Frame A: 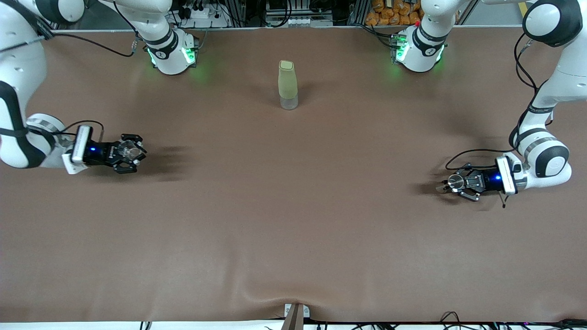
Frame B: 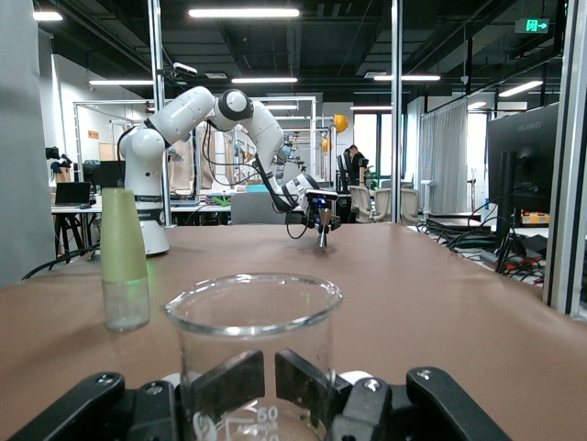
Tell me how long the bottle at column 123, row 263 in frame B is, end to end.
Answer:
24 cm
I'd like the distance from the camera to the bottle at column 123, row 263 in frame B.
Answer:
58 cm
